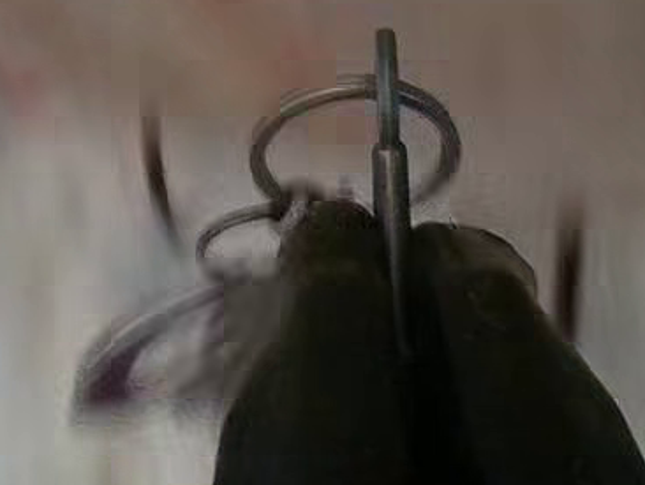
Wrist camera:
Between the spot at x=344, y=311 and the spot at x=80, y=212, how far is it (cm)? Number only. 94.1
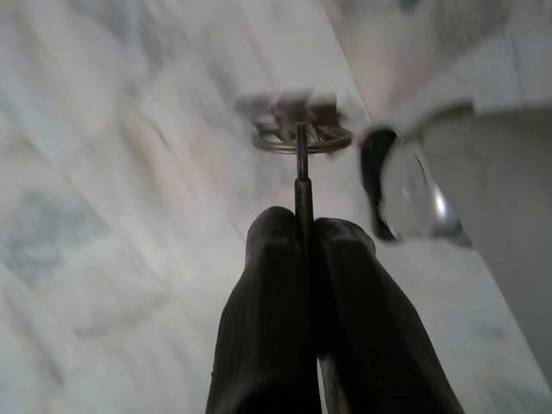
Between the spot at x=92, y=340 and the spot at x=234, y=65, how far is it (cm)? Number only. 66.4
